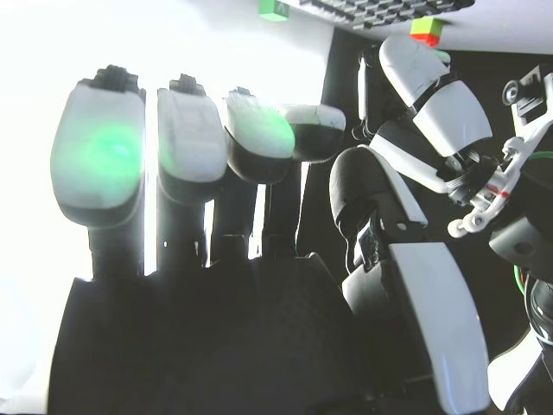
Taking depth into account, the surface at (441, 25) and the surface at (467, 63) are 22.5 cm apart.
The surface at (441, 25) has a depth from the camera of 34.5 cm.
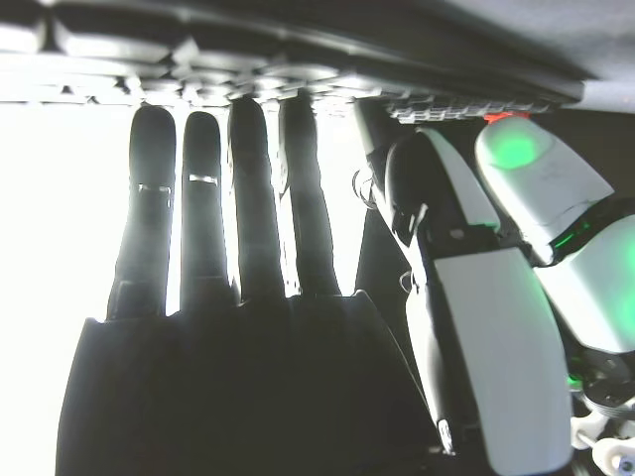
Taking depth into account, the surface at (375, 240) and the surface at (368, 264) are 4.2 cm apart.
The surface at (375, 240) has a depth from the camera of 51.2 cm.
